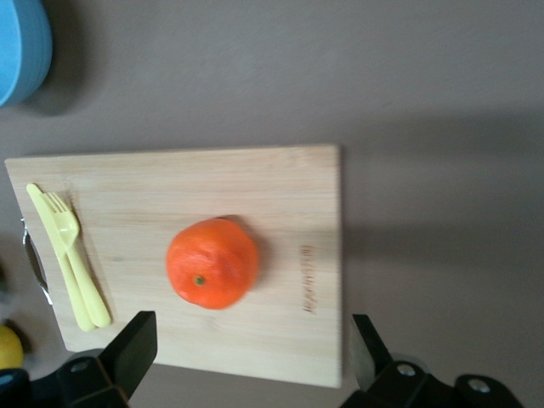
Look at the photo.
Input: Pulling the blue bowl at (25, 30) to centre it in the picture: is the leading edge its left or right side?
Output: Right
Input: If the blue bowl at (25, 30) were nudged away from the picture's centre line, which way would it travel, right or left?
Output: Left
